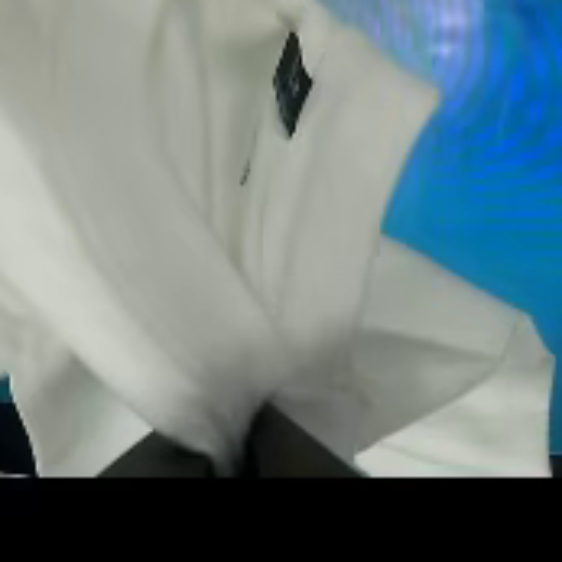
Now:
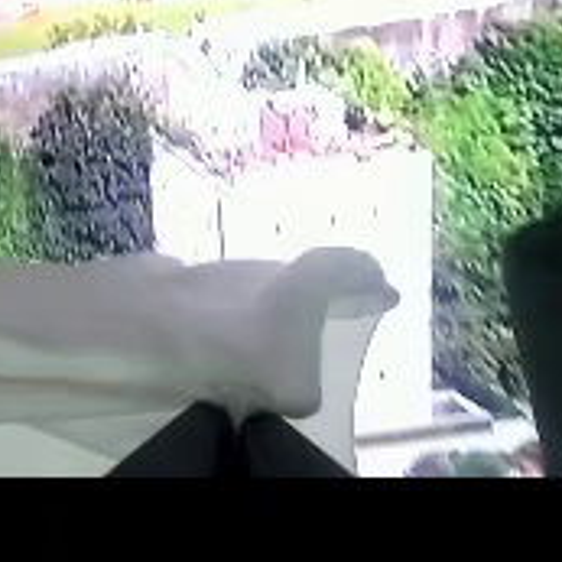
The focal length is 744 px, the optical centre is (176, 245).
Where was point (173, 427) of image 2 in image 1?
on the gripper
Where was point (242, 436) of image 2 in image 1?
on the gripper
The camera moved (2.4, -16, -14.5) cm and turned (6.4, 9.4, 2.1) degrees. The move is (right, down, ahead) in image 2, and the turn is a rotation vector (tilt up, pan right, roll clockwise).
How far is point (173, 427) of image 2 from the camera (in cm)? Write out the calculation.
Match in image 1: it moves with the camera, so can't triangulate
Depth by eye ≈ 13.8 cm
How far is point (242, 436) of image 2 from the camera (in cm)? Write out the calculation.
Match in image 1: it moves with the camera, so can't triangulate
Depth by eye ≈ 14.1 cm
